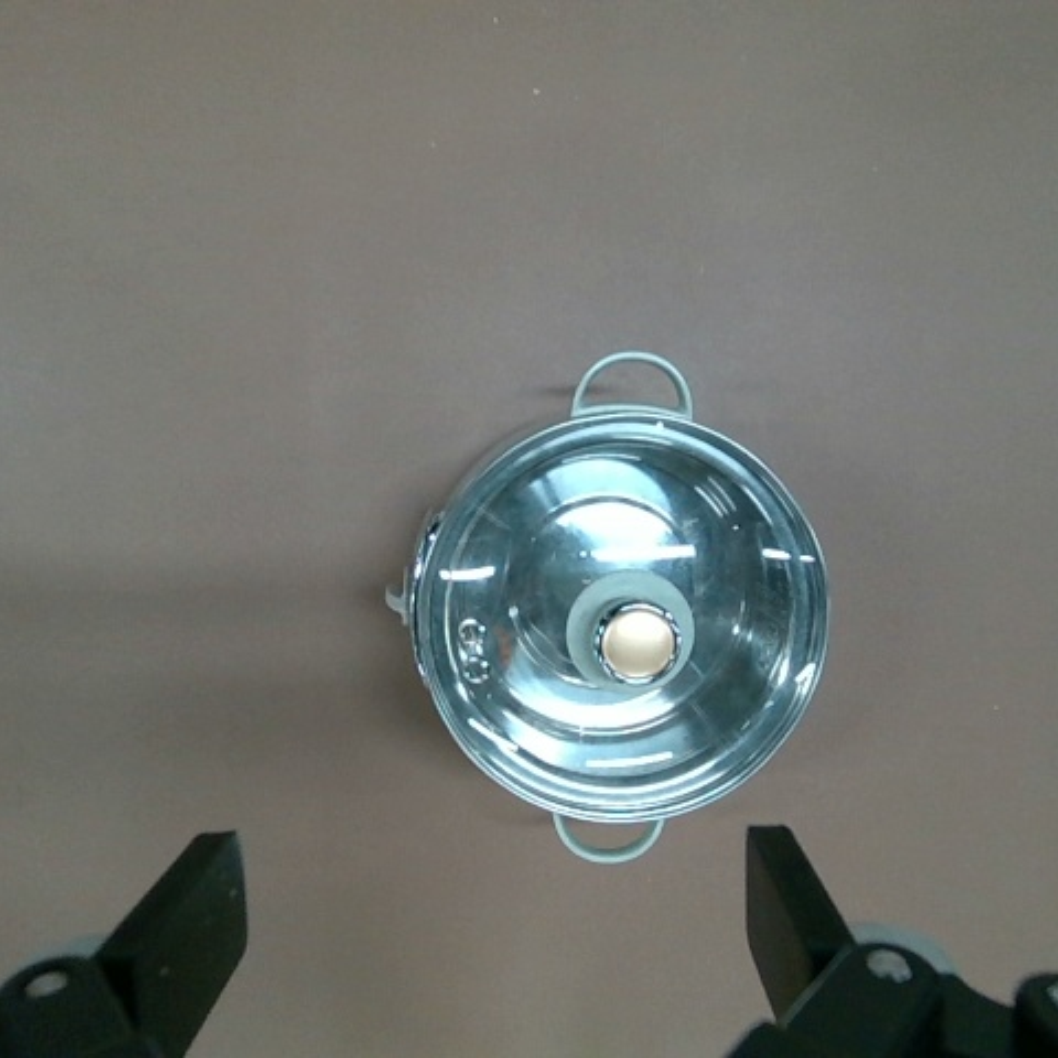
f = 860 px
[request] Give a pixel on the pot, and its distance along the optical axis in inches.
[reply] (627, 638), 18 in
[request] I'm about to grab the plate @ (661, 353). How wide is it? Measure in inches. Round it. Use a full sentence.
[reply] There isn't a plate in this view.
